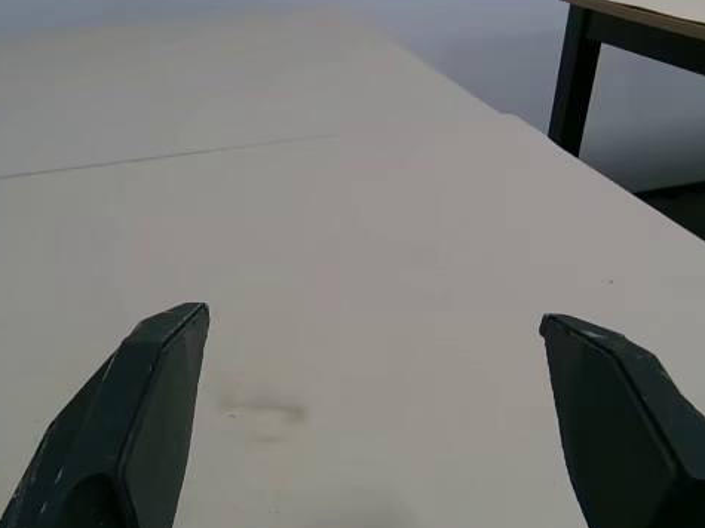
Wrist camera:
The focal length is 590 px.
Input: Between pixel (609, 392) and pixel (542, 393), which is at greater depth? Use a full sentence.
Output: When pixel (609, 392) and pixel (542, 393) are compared by camera distance, the farther is pixel (542, 393).
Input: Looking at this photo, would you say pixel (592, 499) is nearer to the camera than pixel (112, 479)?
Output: no
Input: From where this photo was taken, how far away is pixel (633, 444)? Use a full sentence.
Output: The camera is separated from pixel (633, 444) by 9cm.
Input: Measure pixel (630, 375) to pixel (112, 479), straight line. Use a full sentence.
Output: The distance separating pixel (630, 375) and pixel (112, 479) is roughly 8cm.
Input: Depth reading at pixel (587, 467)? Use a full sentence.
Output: The distance between the lens and pixel (587, 467) is 10cm.
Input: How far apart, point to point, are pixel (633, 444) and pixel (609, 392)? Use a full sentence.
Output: A straight line from pixel (633, 444) to pixel (609, 392) would be 1cm long.
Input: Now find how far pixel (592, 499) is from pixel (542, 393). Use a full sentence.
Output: The 3D distance between pixel (542, 393) and pixel (592, 499) comes to 10cm.
